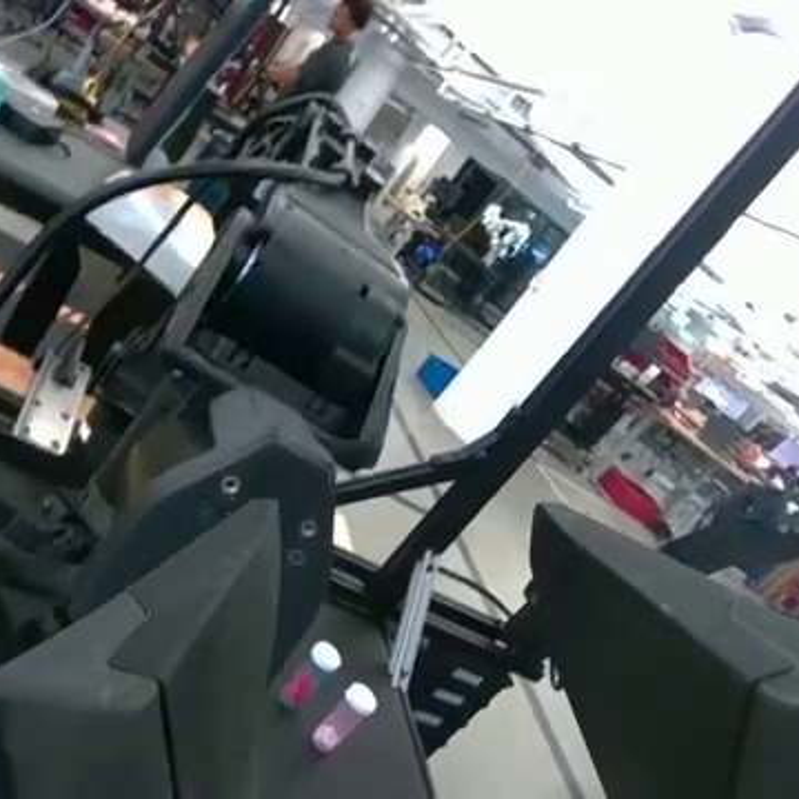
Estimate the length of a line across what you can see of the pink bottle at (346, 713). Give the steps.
Physical size: about 6.8 cm
Opposite edges: (315, 745), (370, 690)
Size in pixels = sqrt((370 - 315)^2 + (745 - 690)^2) = 78 px
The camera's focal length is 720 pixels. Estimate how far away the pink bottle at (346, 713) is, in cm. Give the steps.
Depth = focal length * physical size / size in pixels = 720 * 6.8 / 78 = 62.8 cm
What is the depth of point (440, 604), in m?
0.873
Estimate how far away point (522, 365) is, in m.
4.637
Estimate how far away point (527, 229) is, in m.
5.453
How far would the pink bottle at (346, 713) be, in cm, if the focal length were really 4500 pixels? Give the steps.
Depth = focal length * physical size / size in pixels = 4500 * 6.8 / 78 = 392.3 cm
